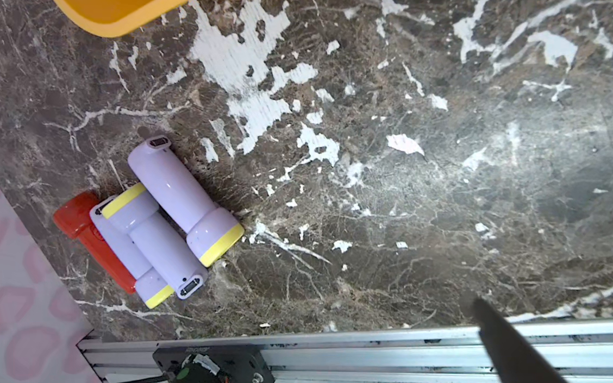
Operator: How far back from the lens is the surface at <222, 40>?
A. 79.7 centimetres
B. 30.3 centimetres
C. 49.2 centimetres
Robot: B
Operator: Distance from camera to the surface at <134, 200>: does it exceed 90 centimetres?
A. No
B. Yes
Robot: A
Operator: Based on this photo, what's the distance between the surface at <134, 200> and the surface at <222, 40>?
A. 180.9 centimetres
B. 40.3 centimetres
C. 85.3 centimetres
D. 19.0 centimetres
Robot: D
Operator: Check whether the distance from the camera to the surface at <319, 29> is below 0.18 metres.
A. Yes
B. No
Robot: B
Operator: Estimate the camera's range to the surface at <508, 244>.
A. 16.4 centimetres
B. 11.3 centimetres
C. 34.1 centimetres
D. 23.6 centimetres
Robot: D
